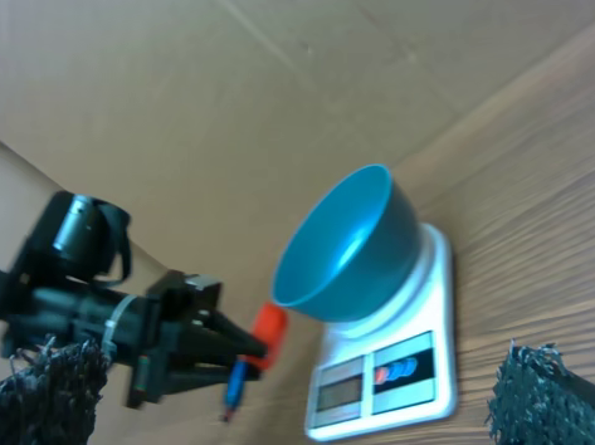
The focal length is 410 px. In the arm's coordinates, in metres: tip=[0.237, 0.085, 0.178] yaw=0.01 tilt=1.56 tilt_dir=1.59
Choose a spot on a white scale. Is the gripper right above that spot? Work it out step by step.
White scale: at (385, 371)
Spot straight below the gripper: below the image
Error right in the image ~ -0.096 m
Error up in the image ~ 0.178 m
Image right, in the arm's axes = (cos(yaw), sin(yaw)) = (cos(0.01), sin(0.01)) = (1.000, 0.010)
Image up, in the arm's axes = (-sin(yaw), cos(yaw)) = (-0.010, 1.000)
Move = error right * image right + error up * image up = -0.096 * (1.000, 0.010) + 0.178 * (-0.010, 1.000) = (-0.098, 0.177) m
New position = tip + move = (0.237, 0.085) + (-0.098, 0.177) = (0.139, 0.262) m
Distance to move = sqrt((-0.098)**2 + 0.177**2) = 0.202 m
Lined up (within 0.02 m)? 0.202 >= 0.02, so no
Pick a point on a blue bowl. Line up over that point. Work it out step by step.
Blue bowl: at (351, 223)
Spot straight below the gripper: below the image
Error right in the image ~ -0.066 m
Error up in the image ~ 0.343 m
Image right, in the arm's axes = (cos(yaw), sin(yaw)) = (cos(0.01), sin(0.01)) = (1.000, 0.010)
Image up, in the arm's axes = (-sin(yaw), cos(yaw)) = (-0.010, 1.000)
Move = error right * image right + error up * image up = -0.066 * (1.000, 0.010) + 0.343 * (-0.010, 1.000) = (-0.069, 0.342) m
New position = tip + move = (0.237, 0.085) + (-0.069, 0.342) = (0.168, 0.427) m
Distance to move = sqrt((-0.069)**2 + 0.342**2) = 0.349 m
Already lined up (within 0.02 m)? 0.349 >= 0.02, so no
